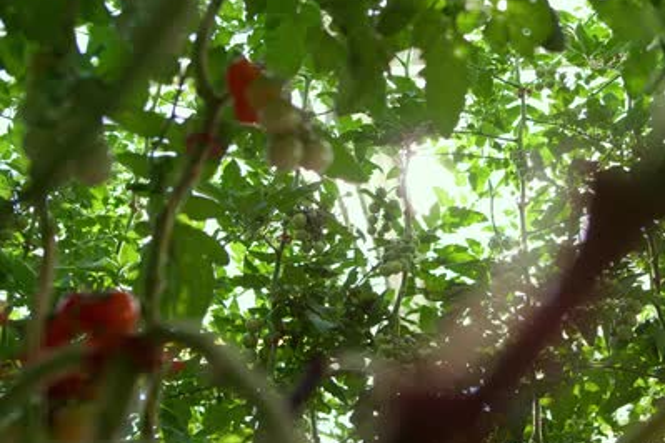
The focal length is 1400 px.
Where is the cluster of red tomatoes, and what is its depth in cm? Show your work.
Location: (99, 338)
Endpoints: (49, 387), (139, 313)
Span in pixels = √((139 − 49)² + (387 − 313)²) = 117 px
Physical span ≈ 10.1 cm
Distance = focal length × physical span ÷ span in pixels = 1400 × 10.1 ÷ 117 = 120.9 cm
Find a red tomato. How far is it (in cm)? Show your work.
Location: (110, 313)
Endpoints: (79, 318), (139, 310)
Span in pixels = √((139 − 79)² + (318 − 310)²) = 61 px
Physical span ≈ 5.3 cm
Distance = focal length × physical span ÷ span in pixels = 1400 × 5.3 ÷ 61 = 121.6 cm
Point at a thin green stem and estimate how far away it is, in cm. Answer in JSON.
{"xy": [247, 392], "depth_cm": 101.8}
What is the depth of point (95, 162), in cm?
145.2
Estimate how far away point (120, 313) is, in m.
1.23
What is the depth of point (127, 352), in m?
1.03
